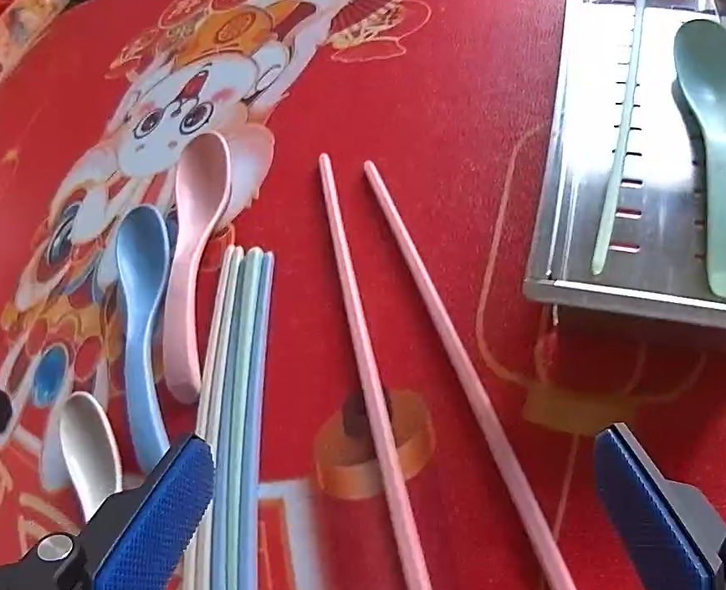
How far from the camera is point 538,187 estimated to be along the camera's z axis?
0.208m

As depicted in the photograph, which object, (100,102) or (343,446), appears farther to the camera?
(100,102)

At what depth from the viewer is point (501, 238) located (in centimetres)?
20.2

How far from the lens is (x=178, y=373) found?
21.4 centimetres

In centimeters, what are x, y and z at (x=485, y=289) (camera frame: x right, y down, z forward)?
(4.7, -0.2, 19.5)

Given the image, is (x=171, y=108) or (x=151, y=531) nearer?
(x=151, y=531)

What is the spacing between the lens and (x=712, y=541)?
64 millimetres

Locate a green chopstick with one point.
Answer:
(627,115)

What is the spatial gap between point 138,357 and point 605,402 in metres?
0.193

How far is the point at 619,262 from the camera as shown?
0.584ft

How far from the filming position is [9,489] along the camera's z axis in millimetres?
242

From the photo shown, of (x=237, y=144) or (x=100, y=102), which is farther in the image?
(x=100, y=102)

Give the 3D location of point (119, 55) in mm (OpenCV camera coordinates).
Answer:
(-251, -242, 444)

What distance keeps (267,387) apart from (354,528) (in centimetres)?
6.9

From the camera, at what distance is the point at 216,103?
323 mm

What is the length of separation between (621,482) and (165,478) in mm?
92

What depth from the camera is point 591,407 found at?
0.160m

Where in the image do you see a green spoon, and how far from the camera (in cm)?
(713, 141), 16.4 cm

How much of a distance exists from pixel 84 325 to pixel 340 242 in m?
0.167

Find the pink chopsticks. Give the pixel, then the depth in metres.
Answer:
(382, 409), 0.184 metres
